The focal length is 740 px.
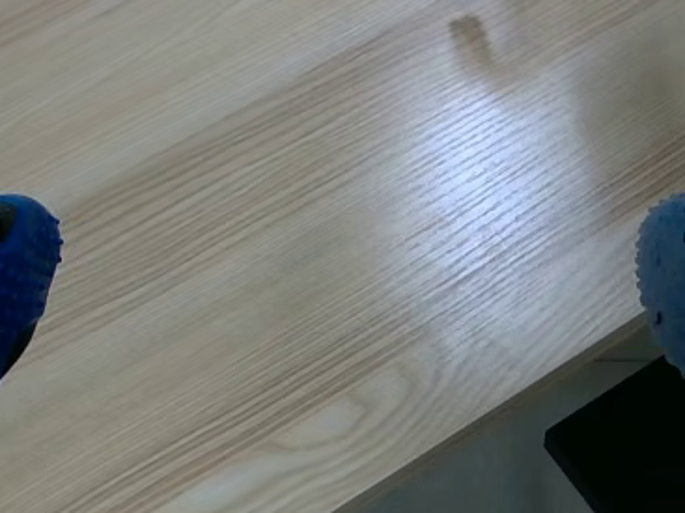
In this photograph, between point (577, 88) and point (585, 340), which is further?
point (577, 88)

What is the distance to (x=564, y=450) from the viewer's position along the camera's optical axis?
499 millimetres

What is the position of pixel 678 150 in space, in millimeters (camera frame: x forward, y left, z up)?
(322, -144, 46)

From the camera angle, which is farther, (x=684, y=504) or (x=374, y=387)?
(x=684, y=504)

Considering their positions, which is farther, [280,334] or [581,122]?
[581,122]

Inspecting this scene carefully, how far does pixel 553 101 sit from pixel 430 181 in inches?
2.84

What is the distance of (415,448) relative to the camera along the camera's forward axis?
0.275m

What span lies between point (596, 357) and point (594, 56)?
15.3cm

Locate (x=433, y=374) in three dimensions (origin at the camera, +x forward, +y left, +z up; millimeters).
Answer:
(289, -35, -45)

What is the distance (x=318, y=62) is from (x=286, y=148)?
0.059 meters

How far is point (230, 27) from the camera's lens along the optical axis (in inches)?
16.48

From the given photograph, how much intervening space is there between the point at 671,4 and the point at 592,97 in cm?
7.3

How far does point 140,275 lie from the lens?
1.106 feet

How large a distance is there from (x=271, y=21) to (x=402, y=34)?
0.259ft

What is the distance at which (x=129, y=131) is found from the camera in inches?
15.29

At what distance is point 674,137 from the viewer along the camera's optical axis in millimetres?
326

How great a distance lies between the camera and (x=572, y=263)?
30.4cm

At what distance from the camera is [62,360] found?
32.0 centimetres

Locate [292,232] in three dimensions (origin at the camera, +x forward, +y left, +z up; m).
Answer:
(0.335, 0.023, 0.011)

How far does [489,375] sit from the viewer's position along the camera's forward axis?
28.5cm

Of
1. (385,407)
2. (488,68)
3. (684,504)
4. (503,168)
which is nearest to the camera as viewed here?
(385,407)

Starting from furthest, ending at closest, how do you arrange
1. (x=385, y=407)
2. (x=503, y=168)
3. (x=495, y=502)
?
(x=495, y=502) → (x=503, y=168) → (x=385, y=407)

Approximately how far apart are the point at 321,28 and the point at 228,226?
5.33 inches
